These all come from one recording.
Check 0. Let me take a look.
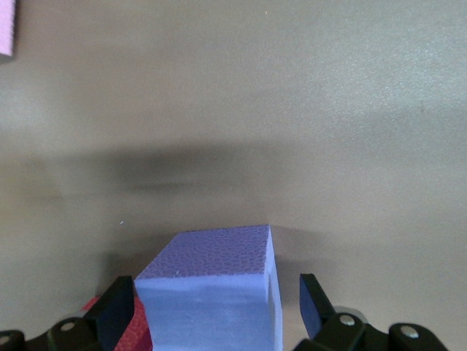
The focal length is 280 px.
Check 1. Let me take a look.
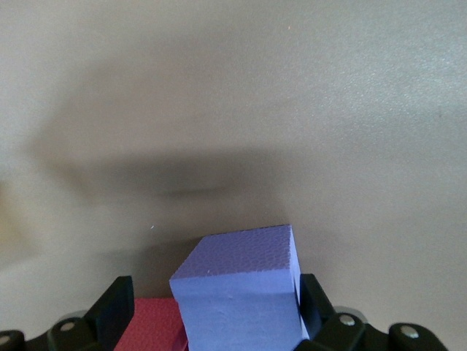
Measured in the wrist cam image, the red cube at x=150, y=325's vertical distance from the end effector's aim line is 3.7 centimetres down.
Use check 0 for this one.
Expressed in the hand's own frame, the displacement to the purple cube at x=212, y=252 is 0.1 centimetres left, 2.2 centimetres up and 1.5 centimetres back.
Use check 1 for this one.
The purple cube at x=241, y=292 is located 3.5 centimetres from the end effector's fingertips.
